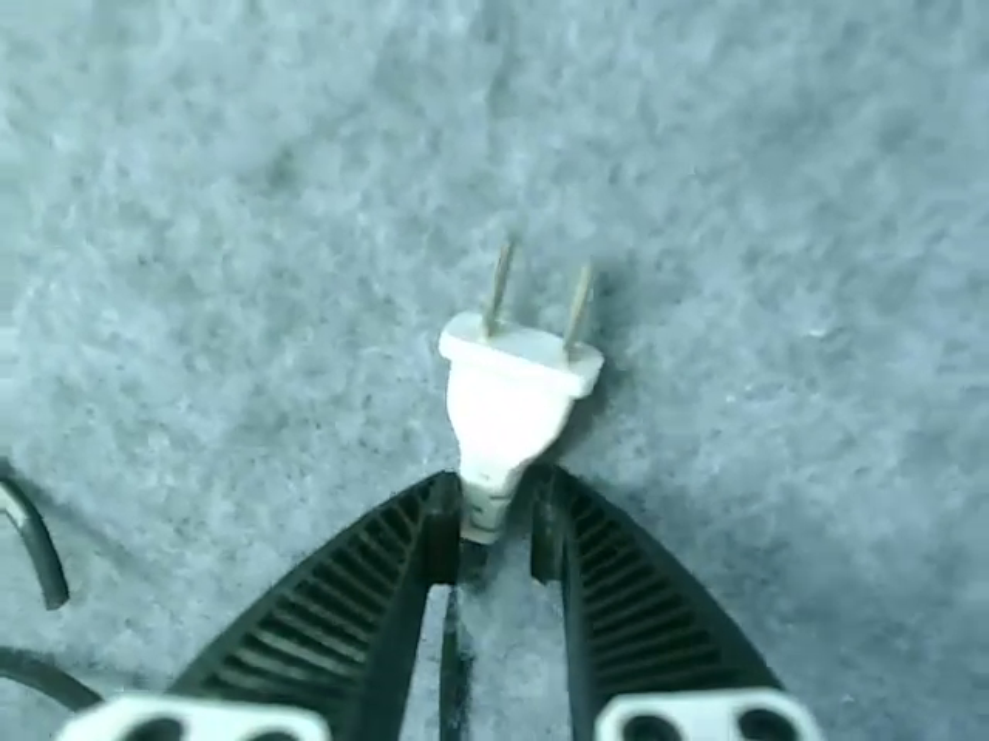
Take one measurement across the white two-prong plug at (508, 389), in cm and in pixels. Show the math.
Real span ≈ 2.2 cm
Opposite edges: (439, 345), (564, 425)
Apparent span = √((564 − 439)² + (425 − 345)²) = 148 px
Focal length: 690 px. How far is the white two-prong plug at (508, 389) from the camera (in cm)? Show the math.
Distance = focal length × real span / apparent span = 690 × 2.2 / 148 = 10.3 cm
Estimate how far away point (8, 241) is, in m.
0.128
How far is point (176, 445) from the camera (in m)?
0.135
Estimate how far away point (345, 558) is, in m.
0.101
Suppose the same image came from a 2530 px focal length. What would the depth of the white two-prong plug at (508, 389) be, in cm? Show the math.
Distance = focal length × real span / apparent span = 2530 × 2.2 / 148 = 37.6 cm
